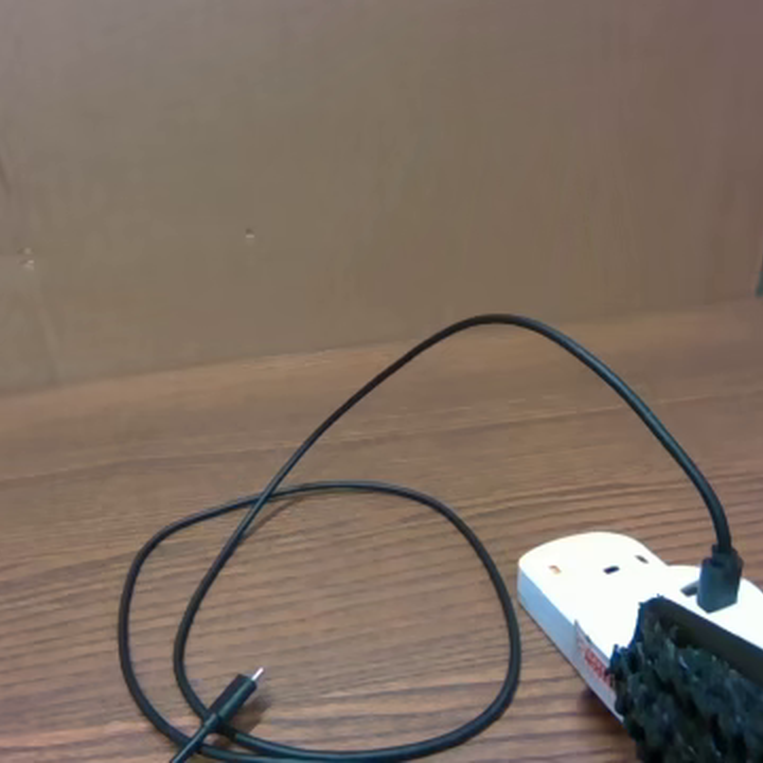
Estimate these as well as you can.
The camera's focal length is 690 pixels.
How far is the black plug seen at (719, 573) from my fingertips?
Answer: 20.6 cm
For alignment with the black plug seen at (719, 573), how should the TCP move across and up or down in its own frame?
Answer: 14.5 cm right / 8.9 cm down
